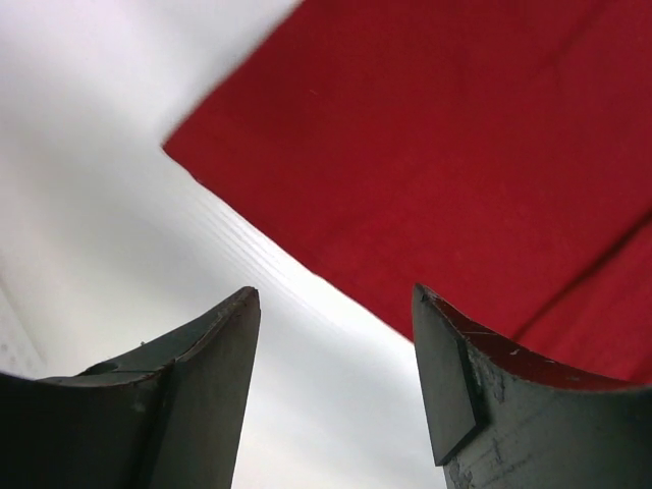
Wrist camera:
To get my fingers lined up with the red cloth located at (453,147), which way and how far do I move sideways?
Roughly 6.9 centimeters right.

If we only count the gripper's forward direction, how far is the red cloth located at (453,147) from the fingertips?
Estimated 11.0 centimeters.

